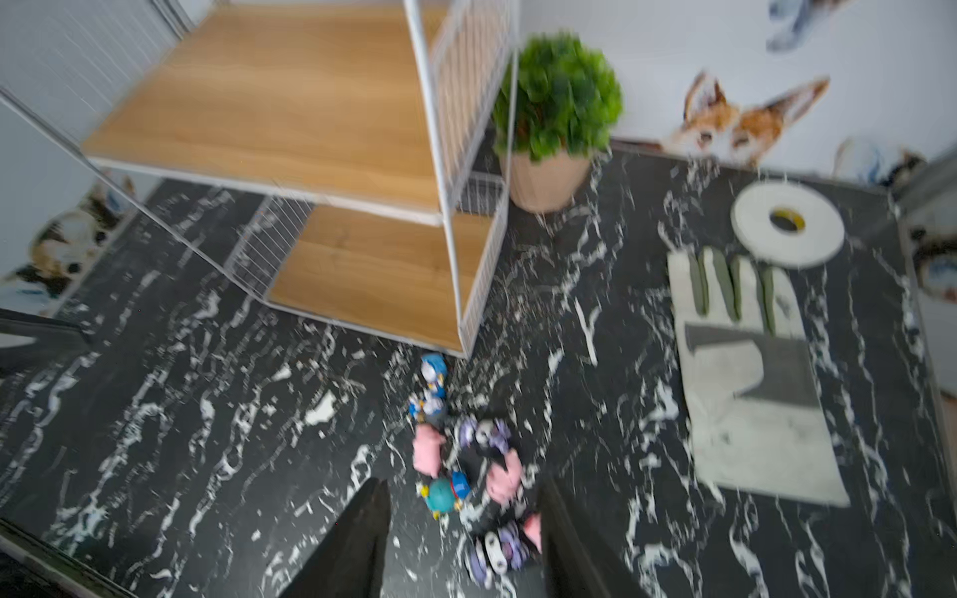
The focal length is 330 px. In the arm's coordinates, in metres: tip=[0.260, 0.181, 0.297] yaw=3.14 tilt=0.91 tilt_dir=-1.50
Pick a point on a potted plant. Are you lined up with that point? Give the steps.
Potted plant: pixel (569, 92)
Going straight down, the gripper lands at: (493, 478)
Gap right in the image ≈ 0.090 m
Gap up in the image ≈ 0.322 m
Image right, in the arm's axes = (cos(yaw), sin(yaw)) = (cos(3.14), sin(3.14)) = (-1.000, 0.002)
Image up, in the arm's axes = (-sin(yaw), cos(yaw)) = (-0.002, -1.000)
Move = gap right * image right + gap up * image up = 0.090 * (-1.000, 0.002) + 0.322 * (-0.002, -1.000) = (-0.091, -0.322) m
Goal = tip + move = (0.260, 0.181) + (-0.091, -0.322) = (0.169, -0.141) m
Length of the move = sqrt((-0.091)^2 + (-0.322)^2) = 0.335 m
Lined up (within 0.02 m)? 0.335 >= 0.02, so no
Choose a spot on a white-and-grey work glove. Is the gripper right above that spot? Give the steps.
White-and-grey work glove: pixel (762, 447)
Going straight down, the gripper lands at: (493, 478)
Gap right in the image ≈ 0.281 m
Gap up in the image ≈ 0.028 m
Image right, in the arm's axes = (cos(yaw), sin(yaw)) = (cos(3.14), sin(3.14)) = (-1.000, 0.002)
Image up, in the arm's axes = (-sin(yaw), cos(yaw)) = (-0.002, -1.000)
Move = gap right * image right + gap up * image up = 0.281 * (-1.000, 0.002) + 0.028 * (-0.002, -1.000) = (-0.281, -0.027) m
Goal = tip + move = (0.260, 0.181) + (-0.281, -0.027) = (-0.021, 0.154) m
Length of the move = sqrt((-0.281)^2 + (-0.027)^2) = 0.282 m
Lined up (within 0.02 m)? 0.282 >= 0.02, so no
